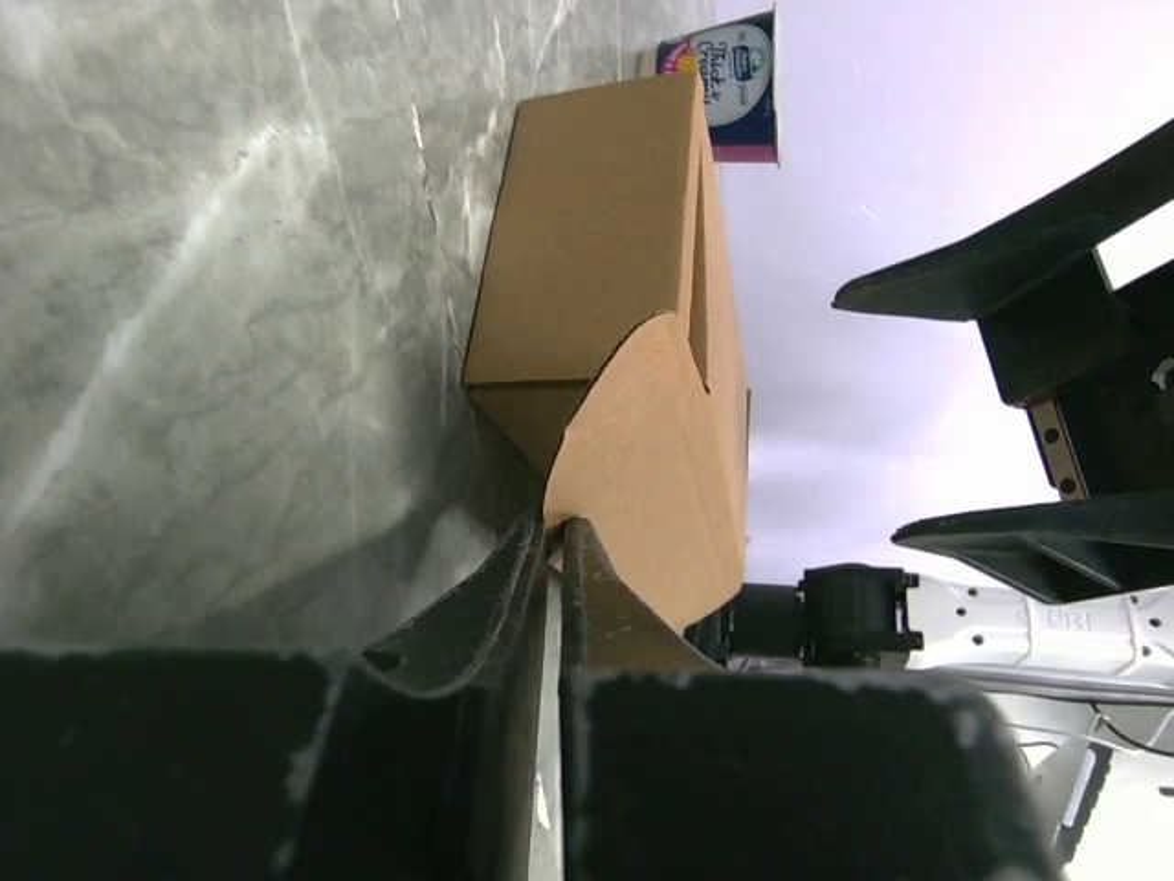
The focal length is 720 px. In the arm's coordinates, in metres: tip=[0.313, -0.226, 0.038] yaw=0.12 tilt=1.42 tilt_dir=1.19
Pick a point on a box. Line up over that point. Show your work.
Box: at (617, 430)
Spot straight below the gripper: (433, 530)
Error right in the picture ≈ -0.008 m (as if seen from straight overhead; perspective puts the point's pixel right of the landing spot)
Error up in the picture ≈ 0.018 m
Picture right, in the arm's axes = (cos(yaw), sin(yaw)) = (cos(0.12), sin(0.12)) = (0.993, 0.120)
Picture up, in the arm's axes = (-sin(yaw), cos(yaw)) = (-0.120, 0.993)
Move = error right * picture right + error up * picture up = -0.008 * (0.993, 0.120) + 0.018 * (-0.120, 0.993) = (-0.010, 0.017) m
New position = tip + move = (0.313, -0.226) + (-0.010, 0.017) = (0.303, -0.209) m
Distance to move = sqrt((-0.010)^2 + 0.017^2) = 0.01972 m
Lined up already (within 0.02 m)? 0.01972 < 0.02, so yes
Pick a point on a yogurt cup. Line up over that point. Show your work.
Yogurt cup: at (736, 55)
Spot straight below the gripper: (433, 530)
Error right in the picture ≈ 0.149 m
Error up in the picture ≈ 0.219 m
Picture right, in the arm's axes = (cos(yaw), sin(yaw)) = (cos(0.12), sin(0.12)) = (0.993, 0.120)
Picture up, in the arm's axes = (-sin(yaw), cos(yaw)) = (-0.120, 0.993)
Move = error right * picture right + error up * picture up = 0.149 * (0.993, 0.120) + 0.219 * (-0.120, 0.993) = (0.122, 0.235) m
New position = tip + move = (0.313, -0.226) + (0.122, 0.235) = (0.435, 0.009) m
Distance to move = sqrt(0.122^2 + 0.235^2) = 0.265 m
Lined up already (within 0.02 m)? 0.265 >= 0.02, so no
